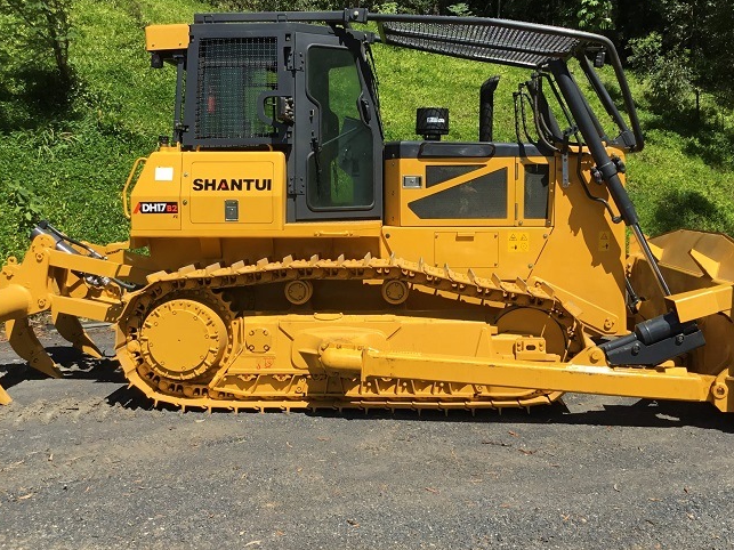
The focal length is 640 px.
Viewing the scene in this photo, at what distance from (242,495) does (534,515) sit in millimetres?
1651

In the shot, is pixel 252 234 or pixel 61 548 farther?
pixel 252 234

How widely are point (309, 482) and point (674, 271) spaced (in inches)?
142

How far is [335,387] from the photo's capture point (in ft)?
16.2

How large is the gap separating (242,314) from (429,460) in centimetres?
186

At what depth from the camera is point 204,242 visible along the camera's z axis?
502cm

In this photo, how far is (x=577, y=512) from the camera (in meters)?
3.59

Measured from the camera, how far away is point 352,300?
5.16 m

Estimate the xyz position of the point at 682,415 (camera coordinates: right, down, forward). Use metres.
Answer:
(2.48, 1.11, 5.05)

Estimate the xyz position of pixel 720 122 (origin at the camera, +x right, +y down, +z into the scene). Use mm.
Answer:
(10773, -4640, 19289)

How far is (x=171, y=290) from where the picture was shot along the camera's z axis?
4859 mm

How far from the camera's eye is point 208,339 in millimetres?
4818

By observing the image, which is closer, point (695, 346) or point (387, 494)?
point (387, 494)

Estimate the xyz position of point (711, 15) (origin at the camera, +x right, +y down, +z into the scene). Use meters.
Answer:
(9.42, -7.10, 17.24)

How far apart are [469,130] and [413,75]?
359cm

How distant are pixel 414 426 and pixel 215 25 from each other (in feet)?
11.1

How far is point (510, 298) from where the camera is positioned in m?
4.83

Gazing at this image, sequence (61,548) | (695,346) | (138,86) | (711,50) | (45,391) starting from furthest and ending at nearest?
1. (711,50)
2. (138,86)
3. (45,391)
4. (695,346)
5. (61,548)

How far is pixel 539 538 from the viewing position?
335 cm

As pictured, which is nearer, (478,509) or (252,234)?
(478,509)

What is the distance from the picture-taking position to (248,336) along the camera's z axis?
495cm

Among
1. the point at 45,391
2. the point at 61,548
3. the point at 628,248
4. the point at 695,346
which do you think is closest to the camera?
the point at 61,548

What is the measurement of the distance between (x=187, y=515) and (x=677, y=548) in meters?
2.57
